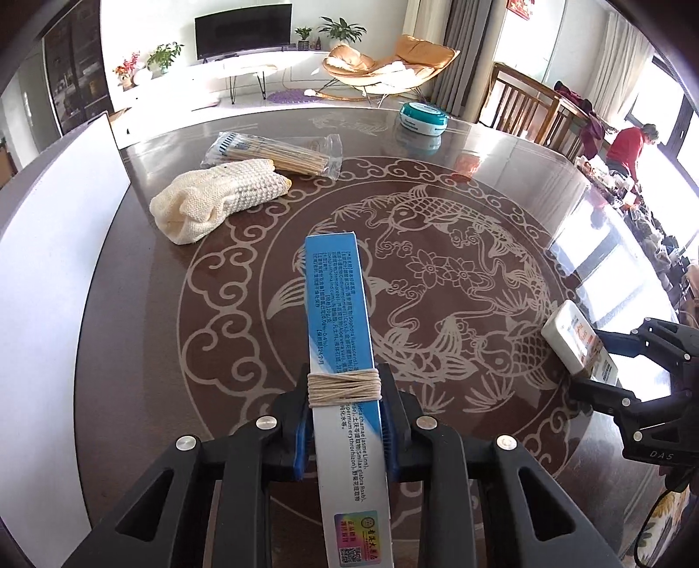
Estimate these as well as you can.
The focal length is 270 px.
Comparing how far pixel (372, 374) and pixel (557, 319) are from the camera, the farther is pixel (557, 319).
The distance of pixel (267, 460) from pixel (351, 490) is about 2.6 centimetres.
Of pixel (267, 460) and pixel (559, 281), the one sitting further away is pixel (559, 281).
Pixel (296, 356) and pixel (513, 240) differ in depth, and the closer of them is pixel (296, 356).
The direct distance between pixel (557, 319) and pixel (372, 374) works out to 15.8 centimetres.
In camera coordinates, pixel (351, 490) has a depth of 6.5 centimetres.
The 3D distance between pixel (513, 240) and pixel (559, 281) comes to 6.8 centimetres.
